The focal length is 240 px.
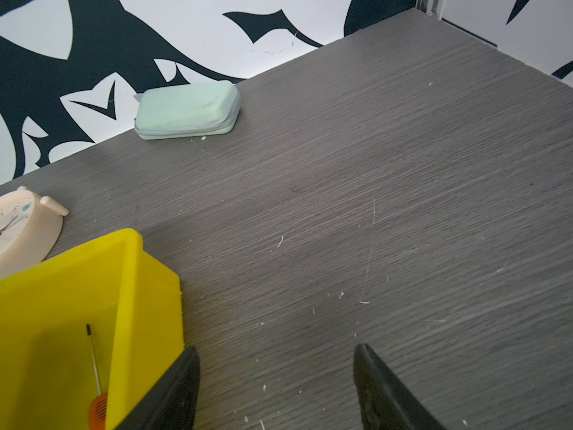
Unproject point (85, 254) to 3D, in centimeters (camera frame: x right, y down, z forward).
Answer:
(-15.7, 2.9, 18.3)

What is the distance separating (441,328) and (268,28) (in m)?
0.46

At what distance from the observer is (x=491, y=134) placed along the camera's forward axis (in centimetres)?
24.2

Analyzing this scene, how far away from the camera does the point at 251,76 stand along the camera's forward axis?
1.432ft

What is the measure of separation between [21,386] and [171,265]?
0.472 ft

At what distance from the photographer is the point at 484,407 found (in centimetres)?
14.2

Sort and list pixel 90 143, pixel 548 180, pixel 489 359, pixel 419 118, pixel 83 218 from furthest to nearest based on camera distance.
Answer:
pixel 90 143
pixel 83 218
pixel 419 118
pixel 548 180
pixel 489 359

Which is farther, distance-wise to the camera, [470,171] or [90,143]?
[90,143]

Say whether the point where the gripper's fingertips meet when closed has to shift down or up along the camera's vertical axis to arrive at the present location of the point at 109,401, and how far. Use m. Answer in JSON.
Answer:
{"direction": "down", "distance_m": 0.036}

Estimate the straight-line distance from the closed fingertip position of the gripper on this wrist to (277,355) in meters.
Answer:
0.10

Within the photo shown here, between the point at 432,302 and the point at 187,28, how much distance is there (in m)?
0.47

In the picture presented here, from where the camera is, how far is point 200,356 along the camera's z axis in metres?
0.19

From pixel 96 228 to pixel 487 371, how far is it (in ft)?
1.36

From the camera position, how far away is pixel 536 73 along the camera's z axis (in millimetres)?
272

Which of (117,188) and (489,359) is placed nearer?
(489,359)

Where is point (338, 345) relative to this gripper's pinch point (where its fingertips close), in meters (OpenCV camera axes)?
(0.041, 0.038, 0.080)

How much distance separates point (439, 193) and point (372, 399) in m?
0.19

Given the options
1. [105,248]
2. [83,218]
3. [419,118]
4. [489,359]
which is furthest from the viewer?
[83,218]

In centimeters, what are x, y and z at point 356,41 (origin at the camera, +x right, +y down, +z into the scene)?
(11.7, -27.3, 40.6)

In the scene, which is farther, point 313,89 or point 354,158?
point 313,89

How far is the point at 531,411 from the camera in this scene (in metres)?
0.14

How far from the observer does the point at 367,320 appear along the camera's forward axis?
0.18 m

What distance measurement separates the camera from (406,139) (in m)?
0.26

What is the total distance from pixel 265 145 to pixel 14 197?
0.35 metres

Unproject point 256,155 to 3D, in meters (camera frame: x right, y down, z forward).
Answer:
(-0.039, -0.071, 0.306)

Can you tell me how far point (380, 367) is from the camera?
7.9 cm

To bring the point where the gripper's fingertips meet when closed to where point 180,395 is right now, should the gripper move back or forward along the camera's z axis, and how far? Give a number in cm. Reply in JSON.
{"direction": "back", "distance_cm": 2.2}
